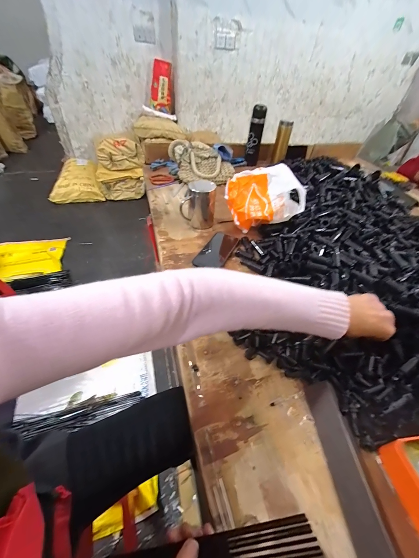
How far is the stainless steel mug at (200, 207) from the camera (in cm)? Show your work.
Edge pixels: (198, 179), (198, 229)
Real size ≈ 14.5 cm
Size in the image = 229 − 179 = 50 px
Focal length ≈ 240 px
Depth = focal length × real size / size in the image = 240 × 14.5 / 50 = 69.6 cm
